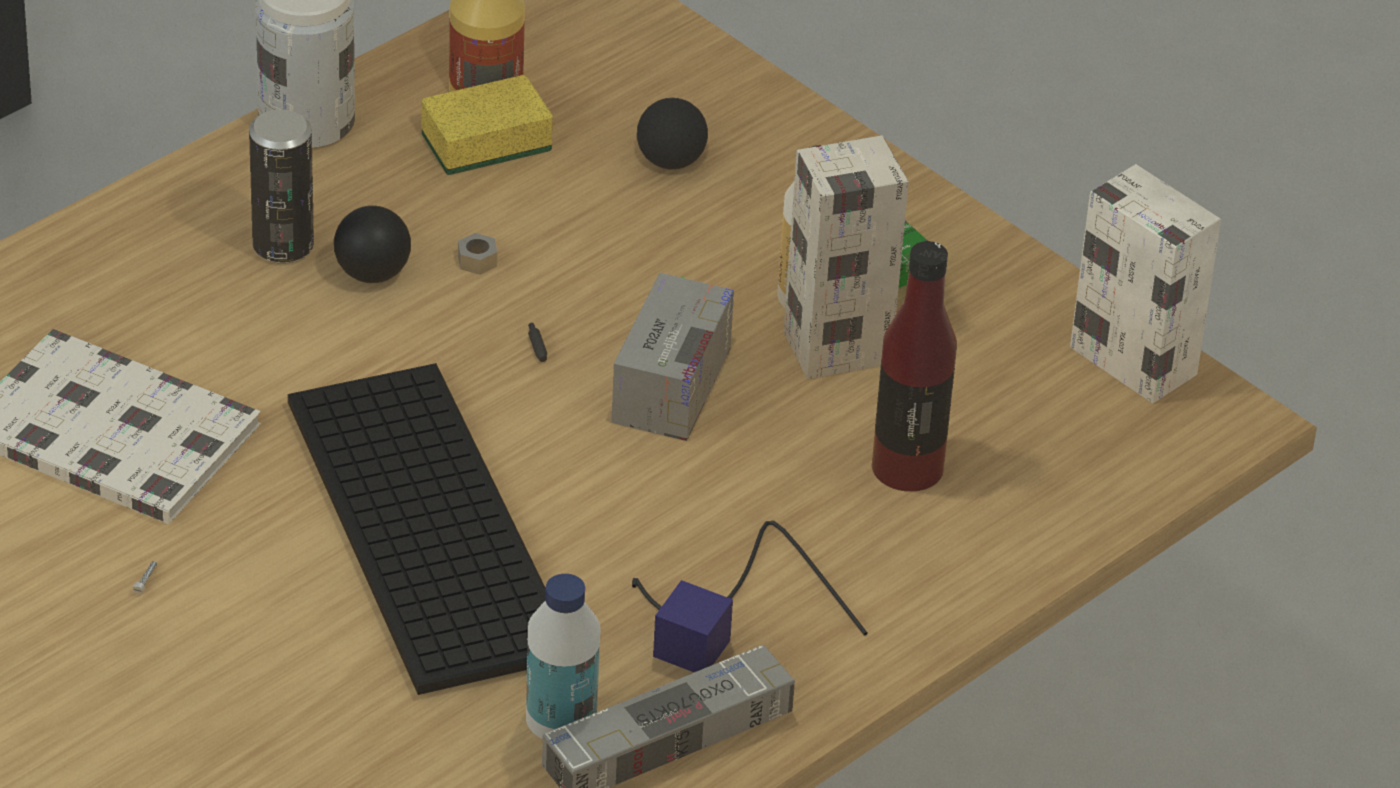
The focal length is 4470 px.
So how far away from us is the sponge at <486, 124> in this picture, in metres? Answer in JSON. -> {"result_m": 3.96}
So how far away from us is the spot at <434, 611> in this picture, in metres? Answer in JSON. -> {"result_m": 3.53}
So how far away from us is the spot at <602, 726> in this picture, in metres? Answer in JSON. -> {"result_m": 3.42}
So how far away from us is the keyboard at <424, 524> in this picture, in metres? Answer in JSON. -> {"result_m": 3.61}
